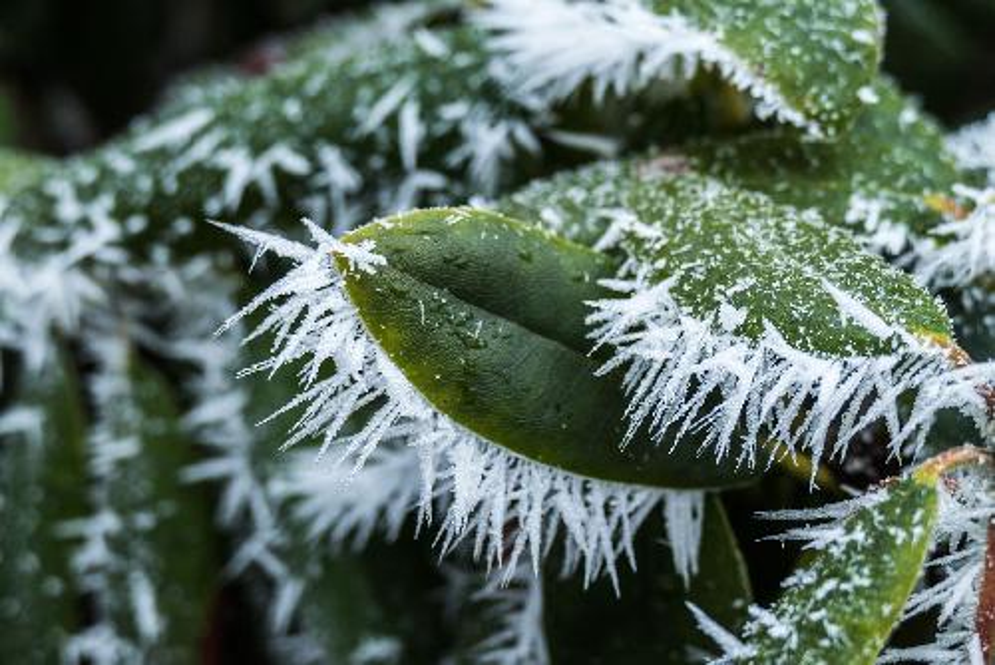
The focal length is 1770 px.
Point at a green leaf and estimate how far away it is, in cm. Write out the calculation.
Position in the image: (737, 253)
Opposite edges: (530, 186), (948, 333)
Span in the image = sqrt((948 - 530)^2 + (333 - 186)^2) = 443 px
Actual span ≈ 5.0 cm
Depth = focal length * actual span / span in the image = 1770 * 5.0 / 443 = 20.0 cm
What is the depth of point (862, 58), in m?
0.219
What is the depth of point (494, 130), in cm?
25.0
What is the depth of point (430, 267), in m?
0.187
